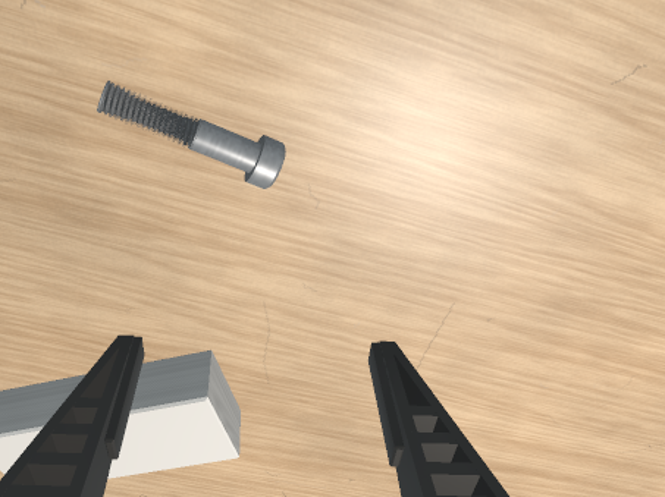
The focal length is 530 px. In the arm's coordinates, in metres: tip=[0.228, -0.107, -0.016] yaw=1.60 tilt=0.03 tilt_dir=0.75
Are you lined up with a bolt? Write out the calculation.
Bolt: pixel (198, 135)
Spot straight below the gripper: (256, 303)
Offset right in the picture: about -0.014 m
Offset up in the picture: about 0.062 m
Picture right, in the arm's axes = (cos(yaw), sin(yaw)) = (cos(1.60), sin(1.60)) = (-0.029, 1.000)
Picture up, in the arm's axes = (-sin(yaw), cos(yaw)) = (-1.000, -0.029)
Move = offset right * picture right + offset up * picture up = -0.014 * (-0.029, 1.000) + 0.062 * (-1.000, -0.029) = (-0.062, -0.016) m
Target = tip + move = (0.228, -0.107) + (-0.062, -0.016) = (0.166, -0.123) m
Length of the move = sqrt((-0.062)^2 + (-0.016)^2) = 0.064 m
Lined up (within 0.02 m)? 0.064 >= 0.02, so no
